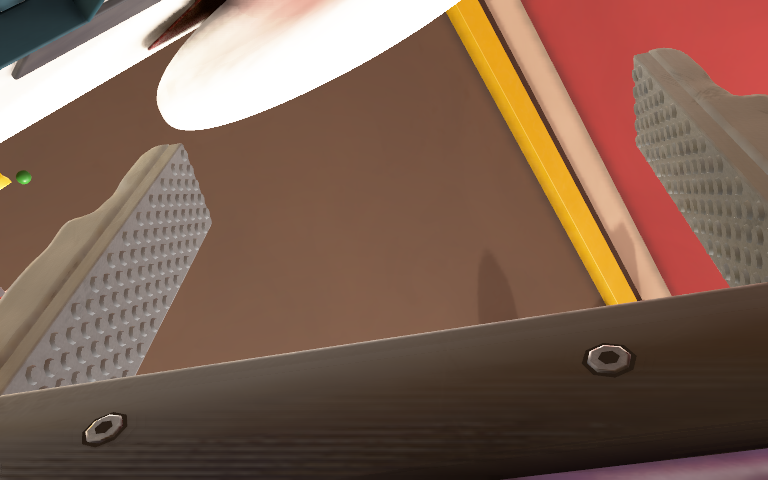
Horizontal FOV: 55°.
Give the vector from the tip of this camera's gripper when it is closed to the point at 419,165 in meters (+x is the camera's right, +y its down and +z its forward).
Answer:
(0.090, -0.178, 1.802)

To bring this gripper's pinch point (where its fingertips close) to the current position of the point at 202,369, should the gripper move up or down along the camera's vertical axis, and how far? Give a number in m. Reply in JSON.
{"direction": "down", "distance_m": 0.038}

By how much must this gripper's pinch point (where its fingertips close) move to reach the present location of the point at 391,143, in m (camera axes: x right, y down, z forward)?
(0.014, -0.231, 1.756)

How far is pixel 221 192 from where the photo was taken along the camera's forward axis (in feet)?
5.53

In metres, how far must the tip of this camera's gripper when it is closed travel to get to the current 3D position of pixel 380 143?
1.75

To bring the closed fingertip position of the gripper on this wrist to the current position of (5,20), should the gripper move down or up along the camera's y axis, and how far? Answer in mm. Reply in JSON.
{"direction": "up", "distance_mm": 80}

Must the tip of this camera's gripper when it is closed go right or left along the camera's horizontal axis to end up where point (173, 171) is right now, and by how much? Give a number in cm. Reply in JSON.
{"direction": "left", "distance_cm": 5.7}

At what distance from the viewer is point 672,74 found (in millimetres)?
153

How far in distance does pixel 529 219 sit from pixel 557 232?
12.1 cm

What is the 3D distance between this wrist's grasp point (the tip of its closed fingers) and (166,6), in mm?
591

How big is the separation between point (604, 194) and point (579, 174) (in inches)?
5.15

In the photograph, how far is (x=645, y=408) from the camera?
0.06 metres

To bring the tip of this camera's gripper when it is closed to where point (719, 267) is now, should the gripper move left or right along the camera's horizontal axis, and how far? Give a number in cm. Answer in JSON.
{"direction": "right", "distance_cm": 5.4}

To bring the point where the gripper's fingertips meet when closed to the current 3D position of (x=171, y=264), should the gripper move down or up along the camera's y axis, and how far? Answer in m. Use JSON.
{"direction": "down", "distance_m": 0.029}

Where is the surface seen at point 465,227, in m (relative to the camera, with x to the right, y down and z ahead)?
(0.229, -0.035, 2.063)

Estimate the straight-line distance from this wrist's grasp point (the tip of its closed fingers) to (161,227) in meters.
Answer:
0.06

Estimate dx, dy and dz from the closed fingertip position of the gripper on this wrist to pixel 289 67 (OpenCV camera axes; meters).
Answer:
(-0.104, -0.155, 0.579)

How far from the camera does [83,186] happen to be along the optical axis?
1.52 meters

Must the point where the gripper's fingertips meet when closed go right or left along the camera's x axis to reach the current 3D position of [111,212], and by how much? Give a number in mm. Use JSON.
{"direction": "left", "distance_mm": 63}

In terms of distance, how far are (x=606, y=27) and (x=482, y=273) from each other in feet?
2.60
